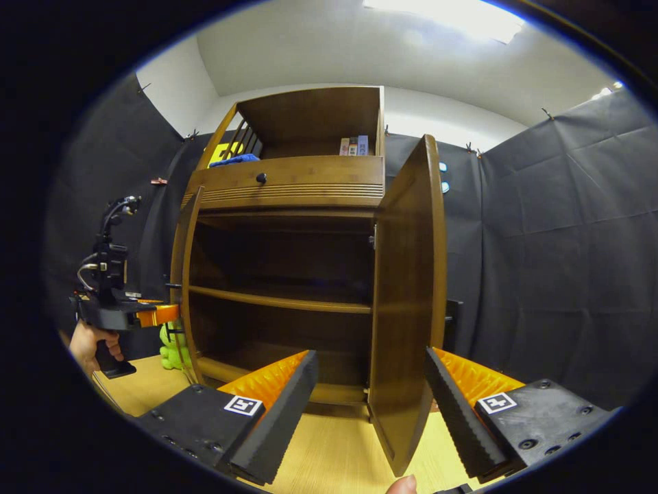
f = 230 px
In this image, the depth of the point at (345, 92) is roughly 60cm.
Of the point at (203, 217) and the point at (439, 225), the one in front from the camera's view is the point at (439, 225).
The distance between the lens and the point at (424, 284) is 17cm.
The point at (413, 356) is at a depth of 17cm.
The picture puts the point at (493, 331) at a depth of 75cm.
The camera sees the point at (486, 280) at a depth of 88cm.
The vector from the point at (345, 92) to the point at (424, 284) has a length of 78cm.
